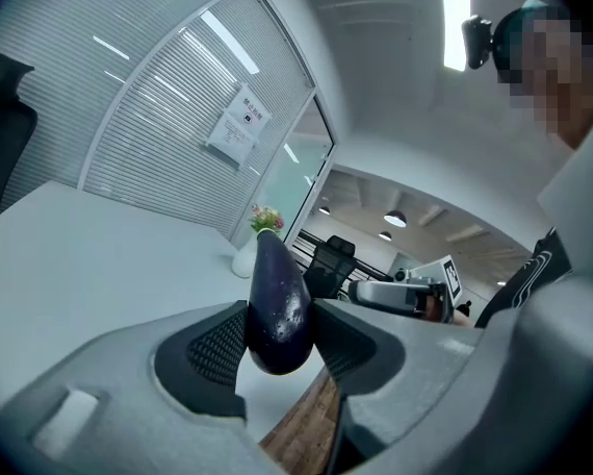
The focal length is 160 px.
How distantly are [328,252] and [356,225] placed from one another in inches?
167.86

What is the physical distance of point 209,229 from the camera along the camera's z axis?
38.11 inches

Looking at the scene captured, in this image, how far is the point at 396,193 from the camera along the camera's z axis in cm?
427.7

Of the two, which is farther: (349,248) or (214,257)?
(349,248)

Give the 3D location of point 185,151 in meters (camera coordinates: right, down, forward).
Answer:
(-0.651, -0.501, 0.719)

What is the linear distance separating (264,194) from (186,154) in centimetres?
85.2

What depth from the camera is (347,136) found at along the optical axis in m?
2.212

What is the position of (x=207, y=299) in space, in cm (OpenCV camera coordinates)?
(-25.6, 18.6, 40.7)

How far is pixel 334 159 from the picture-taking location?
2224 mm

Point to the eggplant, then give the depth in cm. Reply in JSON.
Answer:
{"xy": [278, 298], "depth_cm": 9.8}

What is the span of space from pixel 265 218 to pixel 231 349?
54.3 centimetres

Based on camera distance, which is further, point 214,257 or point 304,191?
point 304,191

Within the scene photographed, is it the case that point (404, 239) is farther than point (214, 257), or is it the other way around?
point (404, 239)

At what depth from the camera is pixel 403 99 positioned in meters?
1.787

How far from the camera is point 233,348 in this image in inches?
3.04

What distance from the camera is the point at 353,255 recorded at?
1.835 meters

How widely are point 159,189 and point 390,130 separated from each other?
2.902 metres

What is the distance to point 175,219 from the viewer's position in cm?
79.5
